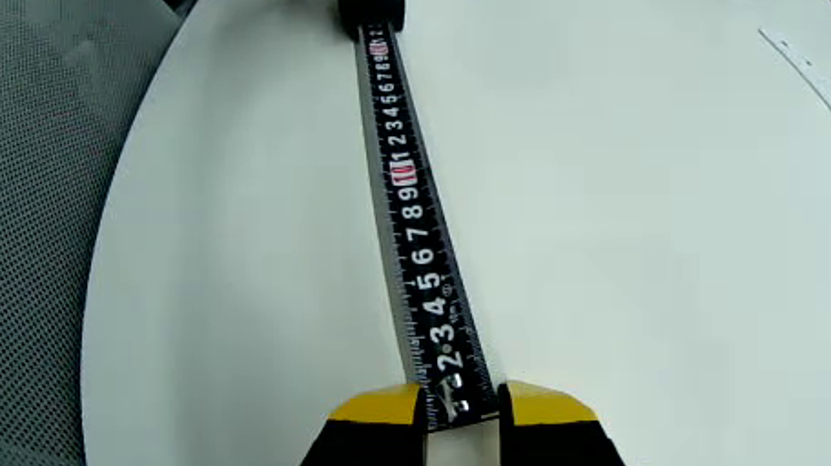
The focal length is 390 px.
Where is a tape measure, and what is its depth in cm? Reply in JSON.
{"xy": [443, 357], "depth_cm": 12.0}
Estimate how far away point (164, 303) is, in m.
0.141
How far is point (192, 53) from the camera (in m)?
0.254
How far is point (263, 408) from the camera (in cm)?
12.0
